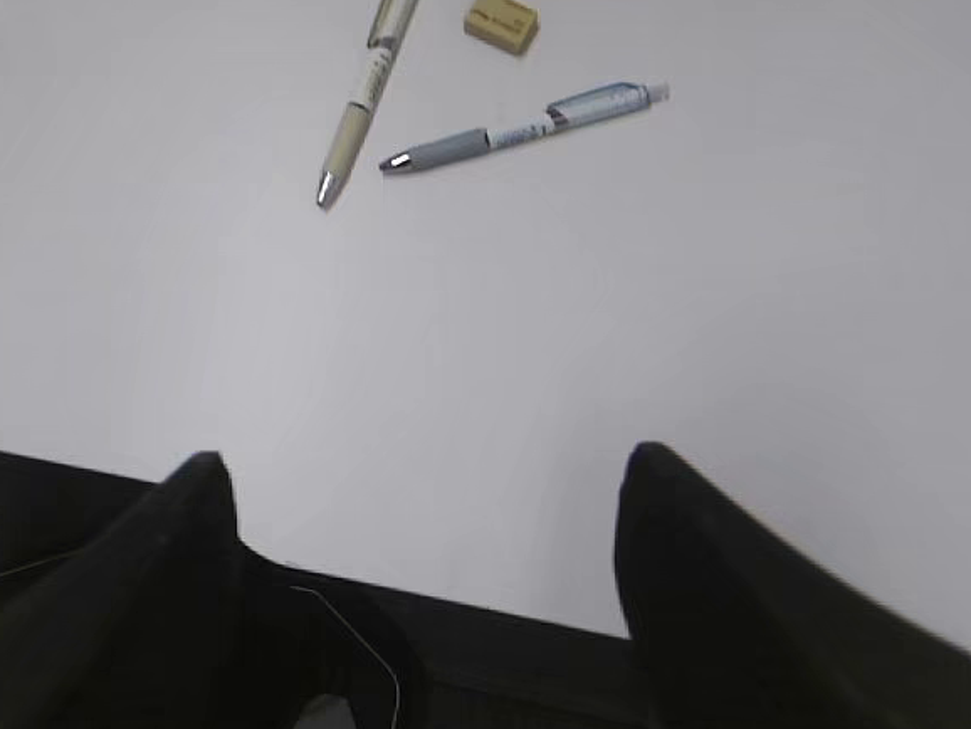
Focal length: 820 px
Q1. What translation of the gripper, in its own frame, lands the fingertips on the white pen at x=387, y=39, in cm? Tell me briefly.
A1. That's 1.4 centimeters left, 3.9 centimeters up and 33.2 centimeters forward.

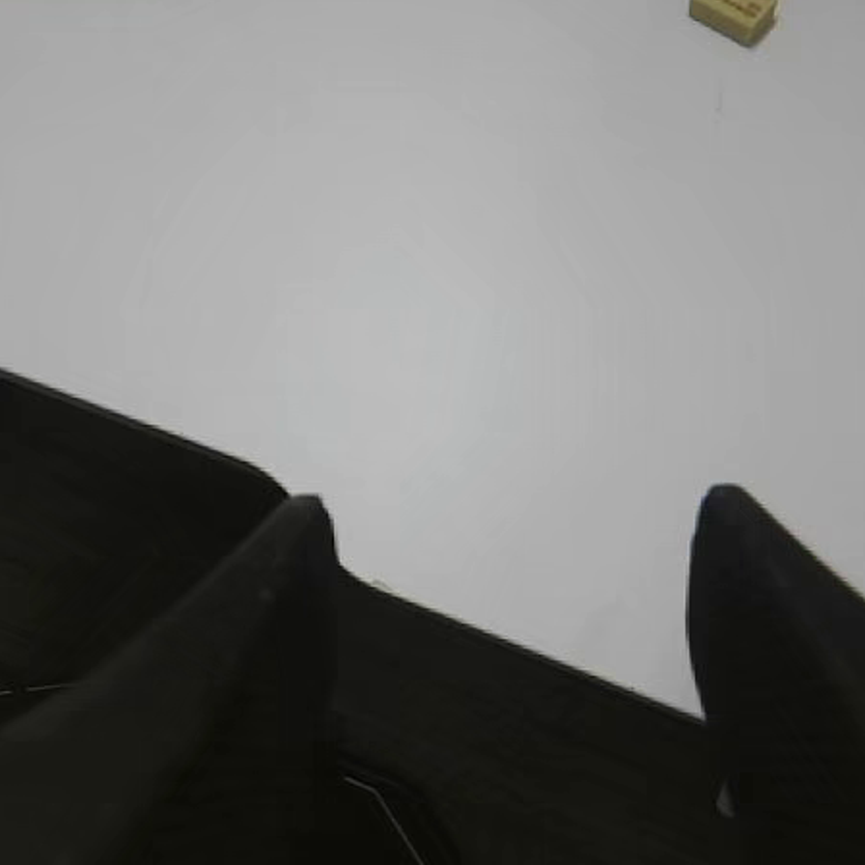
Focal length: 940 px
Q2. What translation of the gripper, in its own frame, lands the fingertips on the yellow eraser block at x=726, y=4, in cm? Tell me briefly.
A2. That's 9.3 centimeters right, 4.6 centimeters up and 32.2 centimeters forward.

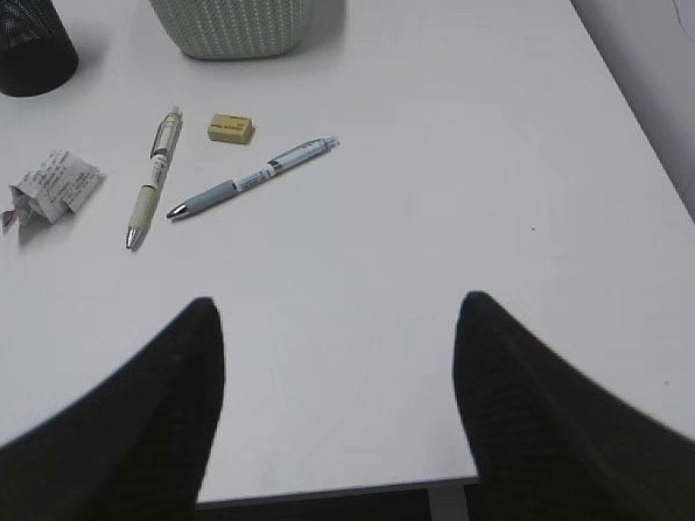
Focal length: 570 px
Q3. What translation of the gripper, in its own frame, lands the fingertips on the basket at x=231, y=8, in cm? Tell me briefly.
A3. That's 8.3 centimeters left, 3.5 centimeters up and 41.1 centimeters forward.

